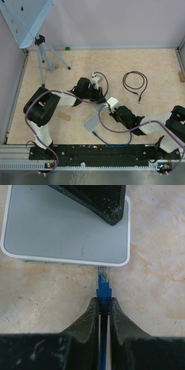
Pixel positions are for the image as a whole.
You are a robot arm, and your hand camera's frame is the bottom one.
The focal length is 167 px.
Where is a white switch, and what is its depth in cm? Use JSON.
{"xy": [67, 225], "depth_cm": 13.9}
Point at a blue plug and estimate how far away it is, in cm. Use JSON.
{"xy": [104, 286], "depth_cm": 14.2}
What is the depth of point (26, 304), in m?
0.142
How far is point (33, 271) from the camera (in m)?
0.148
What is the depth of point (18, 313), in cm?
14.0
